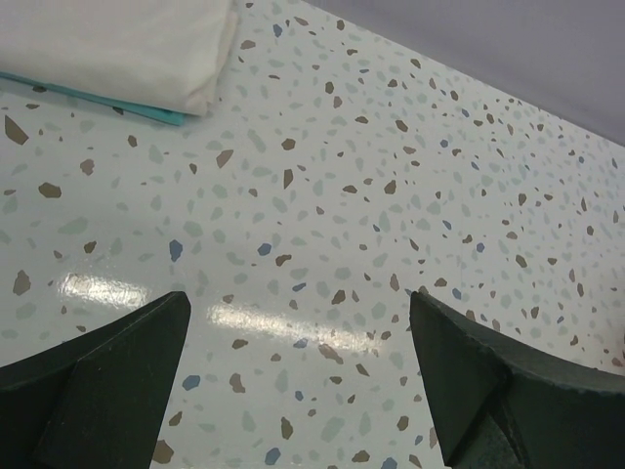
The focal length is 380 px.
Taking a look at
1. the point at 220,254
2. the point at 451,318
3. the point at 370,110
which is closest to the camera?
the point at 451,318

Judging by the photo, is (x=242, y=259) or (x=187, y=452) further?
(x=242, y=259)

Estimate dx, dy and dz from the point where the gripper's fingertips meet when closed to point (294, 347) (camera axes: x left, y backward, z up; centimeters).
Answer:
(1.6, -23.2, -8.5)

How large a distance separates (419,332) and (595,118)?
30.53 inches

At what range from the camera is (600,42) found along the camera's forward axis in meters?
0.568

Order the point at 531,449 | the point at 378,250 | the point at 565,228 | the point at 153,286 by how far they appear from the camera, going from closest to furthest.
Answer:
the point at 531,449 → the point at 153,286 → the point at 378,250 → the point at 565,228

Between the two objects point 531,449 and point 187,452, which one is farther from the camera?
point 187,452

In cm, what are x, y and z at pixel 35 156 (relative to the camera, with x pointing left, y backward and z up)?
(26.4, -35.0, 7.5)

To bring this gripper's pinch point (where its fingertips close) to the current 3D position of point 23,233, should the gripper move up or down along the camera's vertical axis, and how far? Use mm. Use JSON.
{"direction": "up", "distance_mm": 28}

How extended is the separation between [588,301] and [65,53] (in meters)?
0.704

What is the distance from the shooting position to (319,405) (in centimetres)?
37.1

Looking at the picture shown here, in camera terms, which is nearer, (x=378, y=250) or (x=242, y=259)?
(x=242, y=259)

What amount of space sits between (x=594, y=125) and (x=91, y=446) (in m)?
0.872

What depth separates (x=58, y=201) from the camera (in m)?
0.345

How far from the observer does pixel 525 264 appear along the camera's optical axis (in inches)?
20.80

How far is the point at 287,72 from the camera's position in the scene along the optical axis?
1.593 ft

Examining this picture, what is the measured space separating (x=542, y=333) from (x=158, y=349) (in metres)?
0.523

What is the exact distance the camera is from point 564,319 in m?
0.522

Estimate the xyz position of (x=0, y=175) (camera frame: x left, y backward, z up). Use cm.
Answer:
(28.4, -33.6, 5.5)

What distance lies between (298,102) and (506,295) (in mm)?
368

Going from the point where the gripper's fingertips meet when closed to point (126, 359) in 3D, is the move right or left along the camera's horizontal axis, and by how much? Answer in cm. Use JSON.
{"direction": "left", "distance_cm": 4.2}

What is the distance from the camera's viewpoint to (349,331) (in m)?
0.406

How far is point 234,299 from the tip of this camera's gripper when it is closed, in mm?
241

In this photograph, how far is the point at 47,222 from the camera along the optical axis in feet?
1.106

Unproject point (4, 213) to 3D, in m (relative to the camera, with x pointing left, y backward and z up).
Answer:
(0.274, -0.328, 0.021)

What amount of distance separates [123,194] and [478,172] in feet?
1.517

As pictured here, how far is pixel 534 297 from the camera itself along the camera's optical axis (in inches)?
20.27
